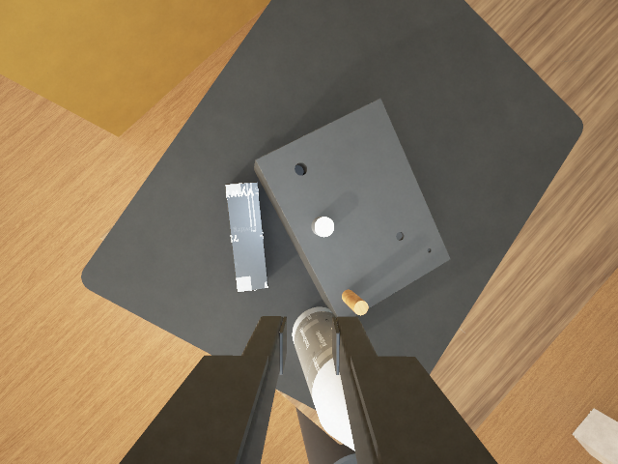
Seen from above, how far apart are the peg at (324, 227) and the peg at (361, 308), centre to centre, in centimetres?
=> About 7.1cm
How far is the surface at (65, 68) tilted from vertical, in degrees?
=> About 0°
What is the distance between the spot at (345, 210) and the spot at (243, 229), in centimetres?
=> About 9.8cm
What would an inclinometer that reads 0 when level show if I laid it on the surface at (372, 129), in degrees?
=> About 0°
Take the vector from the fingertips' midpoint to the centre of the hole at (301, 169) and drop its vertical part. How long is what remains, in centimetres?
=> About 10.0cm
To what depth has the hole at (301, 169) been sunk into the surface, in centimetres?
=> About 1.8cm
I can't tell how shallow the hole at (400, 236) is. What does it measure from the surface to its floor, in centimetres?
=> About 0.4cm
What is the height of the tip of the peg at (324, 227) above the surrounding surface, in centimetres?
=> About 1.4cm
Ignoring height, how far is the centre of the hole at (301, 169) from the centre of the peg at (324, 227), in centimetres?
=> About 5.3cm
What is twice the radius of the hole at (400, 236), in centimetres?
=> About 0.8cm
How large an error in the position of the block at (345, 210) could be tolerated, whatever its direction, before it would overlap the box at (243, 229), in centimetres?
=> About 0.4cm
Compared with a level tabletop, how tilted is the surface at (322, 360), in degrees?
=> About 90°
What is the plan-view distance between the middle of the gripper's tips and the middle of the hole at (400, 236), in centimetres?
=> About 11.7cm
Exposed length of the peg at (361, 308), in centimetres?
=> About 3.4cm
